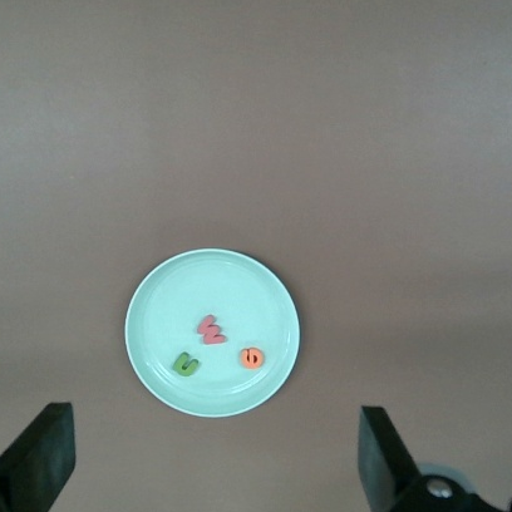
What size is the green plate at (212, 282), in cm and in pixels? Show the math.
Real span: about 20.0 cm
Opposite edges: (124, 333), (300, 333)
Span in pixels = 300 - 124 = 176 px
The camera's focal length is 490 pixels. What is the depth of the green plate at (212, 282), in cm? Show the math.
Distance from the camera = focal length * real span / span in pixels = 490 * 20.0 / 176 = 55.7 cm
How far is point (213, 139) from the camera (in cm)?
54.6
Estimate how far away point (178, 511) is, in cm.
60.8
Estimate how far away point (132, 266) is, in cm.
56.8
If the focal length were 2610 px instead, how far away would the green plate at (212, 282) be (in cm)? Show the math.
Distance from the camera = focal length * real span / span in pixels = 2610 * 20.0 / 176 = 296.6 cm
